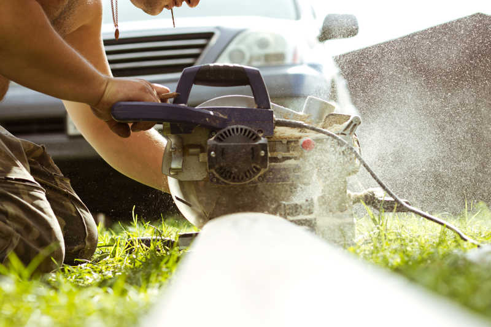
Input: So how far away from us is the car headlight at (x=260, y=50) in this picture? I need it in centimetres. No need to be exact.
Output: 377 cm
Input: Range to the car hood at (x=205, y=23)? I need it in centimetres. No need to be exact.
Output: 392 cm
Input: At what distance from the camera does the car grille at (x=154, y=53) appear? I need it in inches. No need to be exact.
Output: 153 in
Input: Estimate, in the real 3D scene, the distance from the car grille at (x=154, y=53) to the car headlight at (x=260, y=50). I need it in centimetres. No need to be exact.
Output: 57 cm
